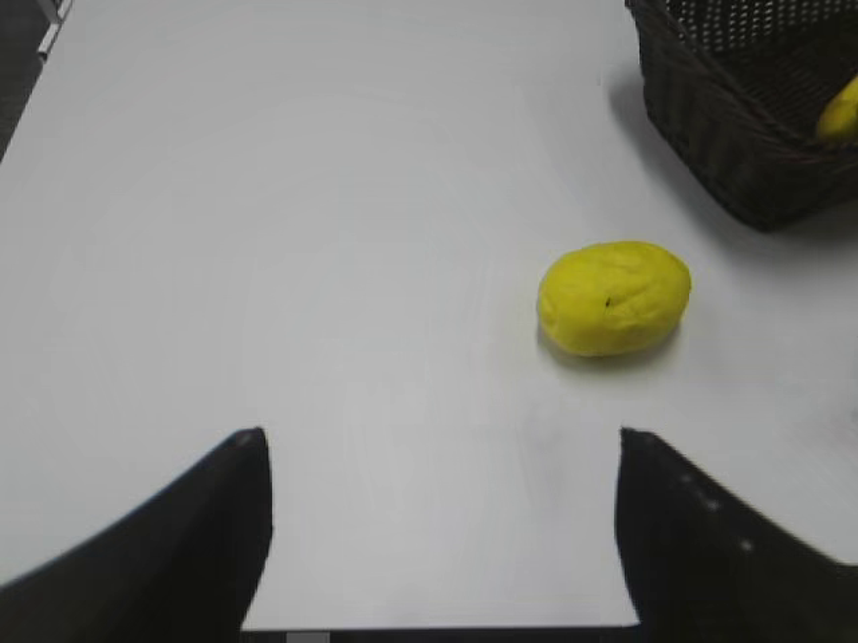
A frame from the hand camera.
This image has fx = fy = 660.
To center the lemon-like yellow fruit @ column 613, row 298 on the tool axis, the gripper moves 9 cm to the right and 4 cm down.
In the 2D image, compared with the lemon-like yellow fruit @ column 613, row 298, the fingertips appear lower.
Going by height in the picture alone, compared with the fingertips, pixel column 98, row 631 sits lower.
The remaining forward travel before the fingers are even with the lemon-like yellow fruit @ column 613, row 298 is 22 cm.
